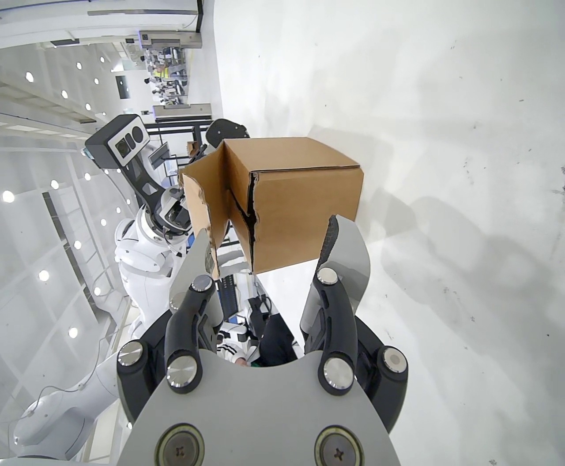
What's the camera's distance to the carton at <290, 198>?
0.133 metres
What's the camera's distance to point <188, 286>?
0.091 metres
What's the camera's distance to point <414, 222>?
0.121 metres
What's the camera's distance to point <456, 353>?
0.109 metres
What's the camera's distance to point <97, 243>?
4.284 metres
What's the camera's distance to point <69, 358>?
3.412 metres
